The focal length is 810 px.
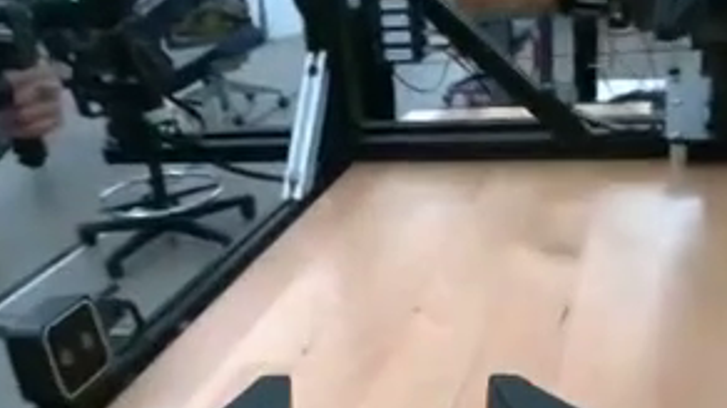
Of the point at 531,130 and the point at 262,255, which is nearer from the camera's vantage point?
the point at 262,255

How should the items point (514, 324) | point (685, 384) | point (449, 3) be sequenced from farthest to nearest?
point (449, 3), point (514, 324), point (685, 384)

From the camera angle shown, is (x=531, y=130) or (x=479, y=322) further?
(x=531, y=130)

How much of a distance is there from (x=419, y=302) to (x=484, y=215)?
0.153m

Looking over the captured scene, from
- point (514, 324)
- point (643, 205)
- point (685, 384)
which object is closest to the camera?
point (685, 384)

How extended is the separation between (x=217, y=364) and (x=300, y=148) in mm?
309

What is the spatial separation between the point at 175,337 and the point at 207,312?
33mm

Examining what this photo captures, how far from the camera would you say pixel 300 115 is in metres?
0.752

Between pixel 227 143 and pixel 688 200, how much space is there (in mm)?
466

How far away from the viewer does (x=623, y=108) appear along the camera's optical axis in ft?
2.467

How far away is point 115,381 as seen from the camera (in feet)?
1.471

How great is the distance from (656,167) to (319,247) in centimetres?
29.6

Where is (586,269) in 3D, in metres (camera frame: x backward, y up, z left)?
(-0.530, -0.044, -0.144)

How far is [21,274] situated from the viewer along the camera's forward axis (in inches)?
120.34

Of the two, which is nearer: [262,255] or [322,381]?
[322,381]

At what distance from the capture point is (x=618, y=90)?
0.795 m

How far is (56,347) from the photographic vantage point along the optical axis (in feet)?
1.328

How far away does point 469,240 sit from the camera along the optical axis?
0.596m

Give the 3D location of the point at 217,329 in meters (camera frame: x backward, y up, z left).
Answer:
(-0.507, -0.081, 0.093)

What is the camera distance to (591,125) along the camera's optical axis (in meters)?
0.737

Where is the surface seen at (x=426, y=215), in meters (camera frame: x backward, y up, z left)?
(-0.655, -0.010, -0.050)

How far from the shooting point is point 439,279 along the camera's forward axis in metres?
0.538

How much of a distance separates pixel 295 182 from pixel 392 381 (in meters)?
0.327
